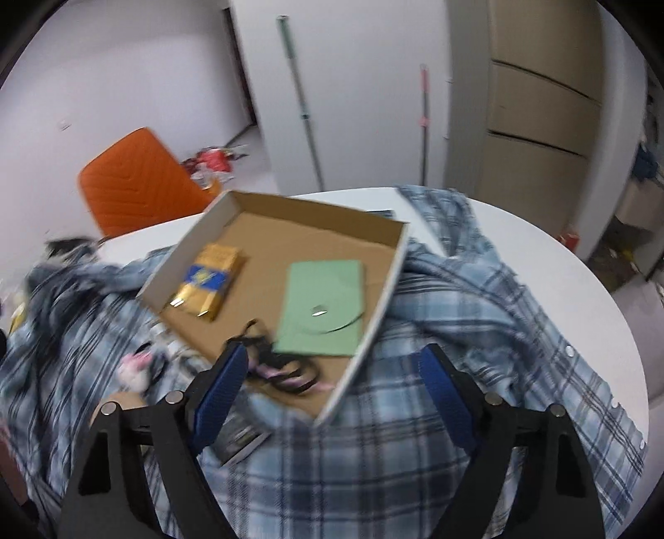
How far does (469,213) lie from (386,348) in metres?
0.22

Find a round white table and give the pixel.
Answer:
[581, 290]

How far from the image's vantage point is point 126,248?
381 millimetres

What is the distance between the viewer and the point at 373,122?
1069 millimetres

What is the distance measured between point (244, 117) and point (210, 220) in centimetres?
398.5

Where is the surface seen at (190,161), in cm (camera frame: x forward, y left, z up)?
(198.8, 134.4, 111.4)

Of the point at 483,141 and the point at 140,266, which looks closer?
the point at 140,266

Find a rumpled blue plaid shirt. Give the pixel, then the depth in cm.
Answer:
(477,315), 16.3 cm

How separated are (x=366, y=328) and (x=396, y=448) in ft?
0.34

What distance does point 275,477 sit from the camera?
14.6 cm

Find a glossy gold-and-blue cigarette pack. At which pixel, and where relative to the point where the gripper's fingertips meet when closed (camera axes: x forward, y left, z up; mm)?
[210,280], offset (121, 130, 33)

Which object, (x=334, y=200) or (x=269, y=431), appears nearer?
(x=269, y=431)

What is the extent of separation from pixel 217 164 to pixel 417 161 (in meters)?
1.82

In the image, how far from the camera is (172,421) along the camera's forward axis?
57 mm

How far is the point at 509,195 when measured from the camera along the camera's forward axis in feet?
2.50

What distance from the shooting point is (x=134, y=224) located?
686 mm

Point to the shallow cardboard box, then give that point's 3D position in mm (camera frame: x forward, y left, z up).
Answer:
(396, 265), at (197, -52, 9)

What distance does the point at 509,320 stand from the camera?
150 mm

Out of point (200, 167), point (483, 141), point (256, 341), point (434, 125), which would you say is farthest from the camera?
point (200, 167)

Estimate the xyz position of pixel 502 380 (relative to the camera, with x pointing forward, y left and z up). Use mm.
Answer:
(138, -120, -72)

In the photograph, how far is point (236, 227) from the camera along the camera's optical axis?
1.048ft
